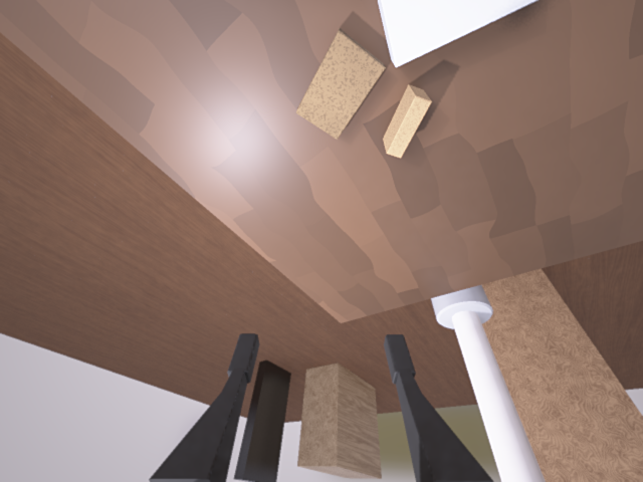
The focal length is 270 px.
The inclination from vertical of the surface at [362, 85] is 90°.
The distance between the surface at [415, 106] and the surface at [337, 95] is 0.067 metres.
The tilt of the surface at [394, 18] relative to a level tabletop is 0°.
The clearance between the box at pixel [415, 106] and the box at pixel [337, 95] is 0.029 metres.
